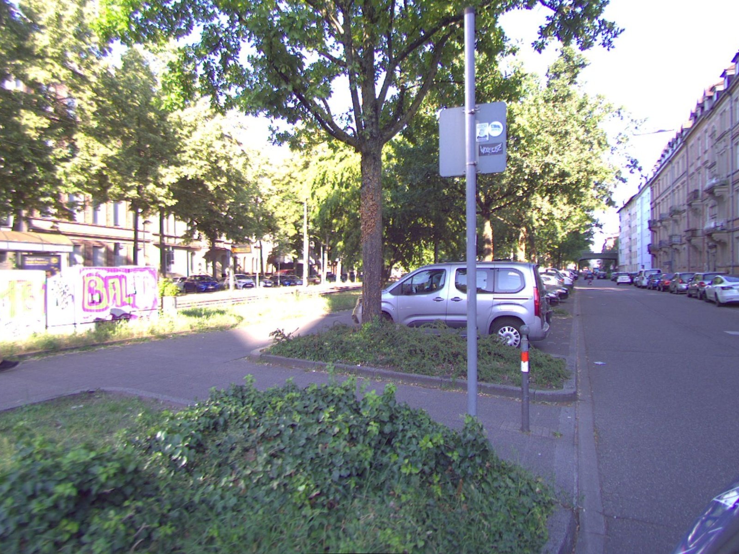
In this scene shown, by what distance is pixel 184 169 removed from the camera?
23878 mm

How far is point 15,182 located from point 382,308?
16912mm

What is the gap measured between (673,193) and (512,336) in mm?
67650

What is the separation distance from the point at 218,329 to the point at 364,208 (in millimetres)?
5124

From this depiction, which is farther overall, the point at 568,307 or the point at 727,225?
the point at 727,225

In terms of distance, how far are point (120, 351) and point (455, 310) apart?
21.1 feet

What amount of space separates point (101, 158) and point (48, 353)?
1398 centimetres

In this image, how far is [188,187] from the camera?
27.5m

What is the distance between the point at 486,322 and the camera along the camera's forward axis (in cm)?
931

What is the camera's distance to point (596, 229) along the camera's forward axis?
2374 inches

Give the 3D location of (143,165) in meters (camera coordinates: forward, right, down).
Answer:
(24.59, -12.29, -5.82)

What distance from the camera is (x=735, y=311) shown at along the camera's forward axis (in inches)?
727

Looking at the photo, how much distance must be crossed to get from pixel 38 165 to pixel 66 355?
1339 centimetres

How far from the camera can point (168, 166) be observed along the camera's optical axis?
2388 cm

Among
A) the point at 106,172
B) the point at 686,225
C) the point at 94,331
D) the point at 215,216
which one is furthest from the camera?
the point at 686,225

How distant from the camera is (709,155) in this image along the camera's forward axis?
1808 inches

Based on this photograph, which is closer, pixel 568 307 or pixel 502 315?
pixel 502 315

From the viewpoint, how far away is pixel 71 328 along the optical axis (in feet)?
28.9

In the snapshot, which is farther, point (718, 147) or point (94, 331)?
point (718, 147)

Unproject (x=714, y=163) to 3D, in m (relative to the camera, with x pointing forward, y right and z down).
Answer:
(43.34, 32.15, -10.22)

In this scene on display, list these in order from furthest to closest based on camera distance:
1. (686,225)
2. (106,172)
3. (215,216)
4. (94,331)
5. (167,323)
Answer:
(686,225) > (215,216) > (106,172) > (167,323) > (94,331)

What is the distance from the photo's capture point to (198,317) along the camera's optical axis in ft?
37.1

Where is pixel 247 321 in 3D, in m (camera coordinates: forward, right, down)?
(12.45, -3.33, 1.17)
